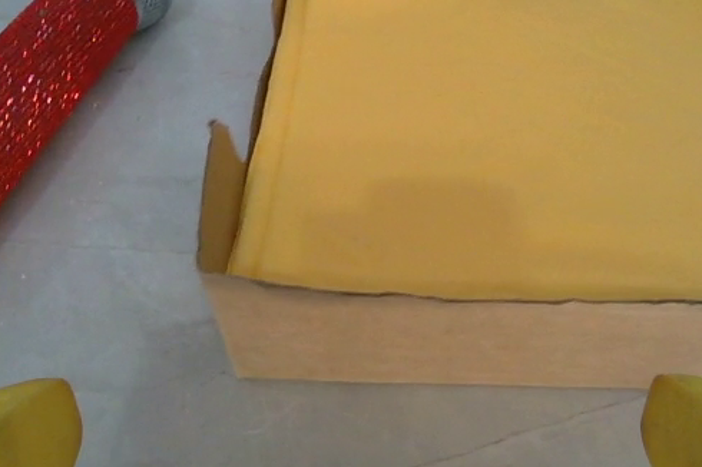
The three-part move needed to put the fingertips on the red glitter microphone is 12.7 centimeters left, 1.2 centimeters up and 12.7 centimeters forward.
